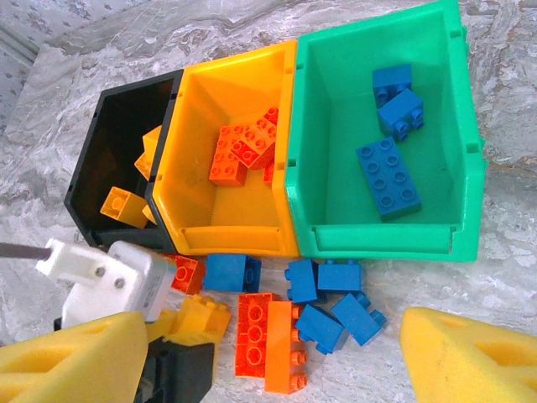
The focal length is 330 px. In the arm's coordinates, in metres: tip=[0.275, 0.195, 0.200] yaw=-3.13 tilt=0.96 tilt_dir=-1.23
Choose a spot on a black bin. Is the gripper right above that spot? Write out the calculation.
Black bin: at (117, 117)
Where the gripper would land: (370, 342)
Offset right in the picture ≈ -0.248 m
Offset up in the picture ≈ 0.252 m
Picture right, in the arm's axes = (cos(yaw), sin(yaw)) = (cos(-3.13), sin(-3.13)) = (-1.000, -0.012)
Picture up, in the arm's axes = (-sin(yaw), cos(yaw)) = (0.012, -1.000)
Move = offset right · picture right + offset up · picture up = -0.248 · (-1.000, -0.012) + 0.252 · (0.012, -1.000) = (0.251, -0.249) m
New position = tip + move = (0.275, 0.195) + (0.251, -0.249) = (0.526, -0.054) m
Length of the move = √(0.251² + (-0.249)²) = 0.354 m
Lined up (within 0.02 m)? 0.354 ≥ 0.02, so no
